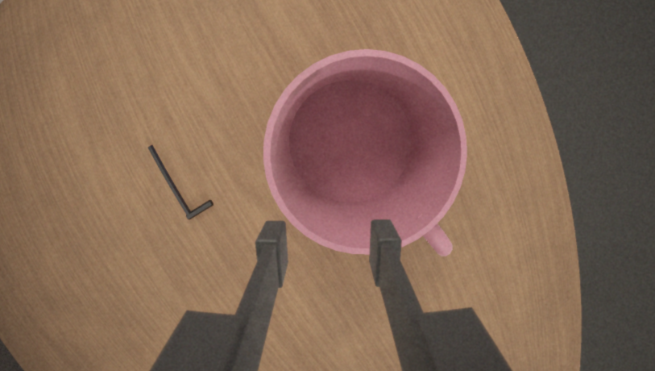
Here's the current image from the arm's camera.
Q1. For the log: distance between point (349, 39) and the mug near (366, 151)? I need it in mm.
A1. 80

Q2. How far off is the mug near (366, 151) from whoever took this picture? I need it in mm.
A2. 213

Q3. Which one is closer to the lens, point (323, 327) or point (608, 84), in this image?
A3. point (323, 327)

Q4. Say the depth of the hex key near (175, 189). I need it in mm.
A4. 215

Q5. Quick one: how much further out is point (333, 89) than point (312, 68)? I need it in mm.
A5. 80

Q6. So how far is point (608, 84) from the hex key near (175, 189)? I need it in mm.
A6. 1739

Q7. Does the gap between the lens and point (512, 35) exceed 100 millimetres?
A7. Yes.

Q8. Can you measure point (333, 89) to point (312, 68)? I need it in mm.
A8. 83

